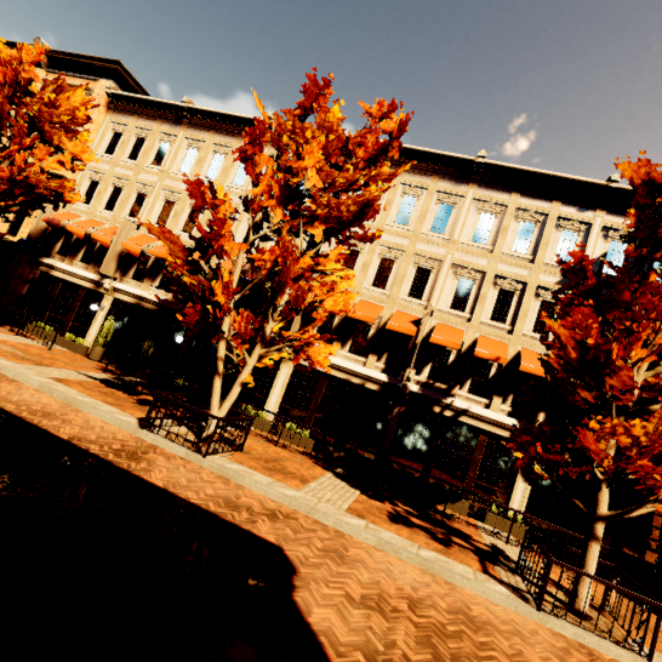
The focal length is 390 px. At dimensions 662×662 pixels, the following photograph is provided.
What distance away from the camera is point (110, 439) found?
365 inches

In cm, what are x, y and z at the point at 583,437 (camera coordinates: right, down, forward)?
(497, 208, 733)

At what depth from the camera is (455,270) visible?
1576 centimetres

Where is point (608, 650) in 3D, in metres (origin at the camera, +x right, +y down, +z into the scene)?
(5.11, 5.88, 6.85)

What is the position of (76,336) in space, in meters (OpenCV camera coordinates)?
(-12.41, 0.27, 19.78)

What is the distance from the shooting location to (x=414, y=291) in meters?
16.0

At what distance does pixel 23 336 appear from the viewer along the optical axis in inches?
722

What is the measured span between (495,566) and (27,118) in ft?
65.6

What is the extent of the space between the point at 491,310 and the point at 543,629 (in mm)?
10548

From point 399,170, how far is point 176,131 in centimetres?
1458

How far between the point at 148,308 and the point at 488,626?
17819mm

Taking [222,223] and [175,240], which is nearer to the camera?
[222,223]

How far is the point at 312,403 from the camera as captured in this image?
1605cm

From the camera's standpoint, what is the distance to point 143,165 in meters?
20.9

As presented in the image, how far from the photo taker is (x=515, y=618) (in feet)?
23.1

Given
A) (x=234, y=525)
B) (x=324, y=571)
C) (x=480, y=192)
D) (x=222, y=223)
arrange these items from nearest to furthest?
(x=324, y=571) < (x=234, y=525) < (x=222, y=223) < (x=480, y=192)

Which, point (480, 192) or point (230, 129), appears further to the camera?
point (230, 129)

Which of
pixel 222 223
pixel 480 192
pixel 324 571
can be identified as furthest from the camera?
pixel 480 192

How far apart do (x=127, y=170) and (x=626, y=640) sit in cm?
2571

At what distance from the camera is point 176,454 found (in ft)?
32.1

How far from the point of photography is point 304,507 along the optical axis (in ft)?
28.7

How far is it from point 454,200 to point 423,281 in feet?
12.4

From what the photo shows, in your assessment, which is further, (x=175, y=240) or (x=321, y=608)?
(x=175, y=240)
